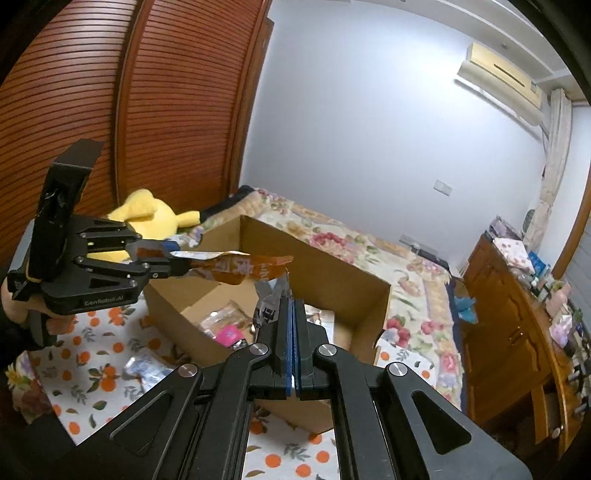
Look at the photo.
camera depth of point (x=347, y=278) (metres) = 0.38
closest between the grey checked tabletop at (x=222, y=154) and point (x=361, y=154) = not in the image
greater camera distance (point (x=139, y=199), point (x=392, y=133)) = point (x=392, y=133)
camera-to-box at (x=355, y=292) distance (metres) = 0.38
